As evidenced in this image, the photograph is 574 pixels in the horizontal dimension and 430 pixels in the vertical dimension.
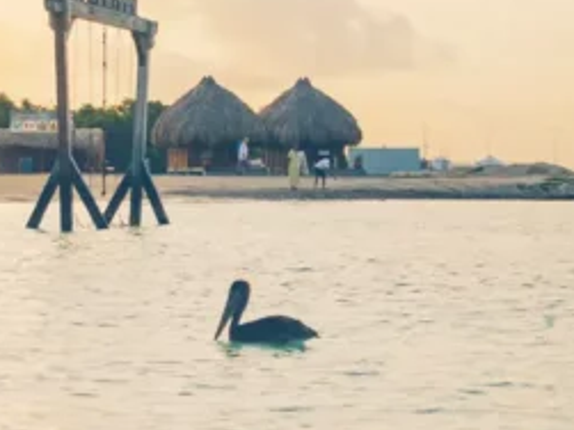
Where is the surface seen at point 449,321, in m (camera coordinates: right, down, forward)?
(1.74, 1.14, 18.22)

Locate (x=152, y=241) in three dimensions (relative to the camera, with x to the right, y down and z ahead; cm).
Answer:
(-273, 54, 3369)

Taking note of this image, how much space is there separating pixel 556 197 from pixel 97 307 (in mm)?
59988

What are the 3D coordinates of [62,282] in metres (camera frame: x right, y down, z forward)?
(-2.99, 0.91, 22.13)

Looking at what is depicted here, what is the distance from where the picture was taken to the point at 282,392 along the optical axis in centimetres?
1180

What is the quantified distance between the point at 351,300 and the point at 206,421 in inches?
411

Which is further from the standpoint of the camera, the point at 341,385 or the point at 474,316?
the point at 474,316

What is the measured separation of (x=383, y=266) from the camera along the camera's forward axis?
27124 mm

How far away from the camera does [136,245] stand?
32043 millimetres

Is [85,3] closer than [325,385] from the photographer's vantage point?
No

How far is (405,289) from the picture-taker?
22.5 metres

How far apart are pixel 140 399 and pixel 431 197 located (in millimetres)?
60323

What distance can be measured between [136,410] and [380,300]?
1019 cm

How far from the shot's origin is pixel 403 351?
591 inches

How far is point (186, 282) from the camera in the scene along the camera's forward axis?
22.9 meters

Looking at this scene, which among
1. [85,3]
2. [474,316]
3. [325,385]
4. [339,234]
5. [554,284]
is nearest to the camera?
[325,385]

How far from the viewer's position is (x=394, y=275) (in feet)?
82.5

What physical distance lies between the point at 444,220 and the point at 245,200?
1365 centimetres

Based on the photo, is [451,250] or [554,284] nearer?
[554,284]

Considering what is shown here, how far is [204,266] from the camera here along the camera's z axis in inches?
1038

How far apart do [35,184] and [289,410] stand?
2244 inches

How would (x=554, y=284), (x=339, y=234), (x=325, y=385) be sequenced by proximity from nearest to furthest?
(x=325, y=385) < (x=554, y=284) < (x=339, y=234)

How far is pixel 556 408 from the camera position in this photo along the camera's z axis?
11.6m
